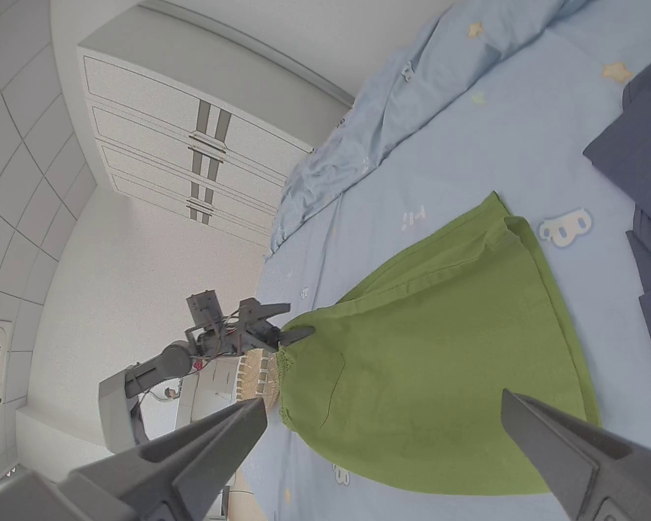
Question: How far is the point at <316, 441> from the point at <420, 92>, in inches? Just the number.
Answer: 24.9

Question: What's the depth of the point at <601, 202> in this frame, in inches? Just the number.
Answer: 5.3

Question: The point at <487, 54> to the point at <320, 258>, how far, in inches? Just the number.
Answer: 22.5

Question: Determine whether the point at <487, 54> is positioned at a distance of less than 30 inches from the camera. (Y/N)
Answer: Y.

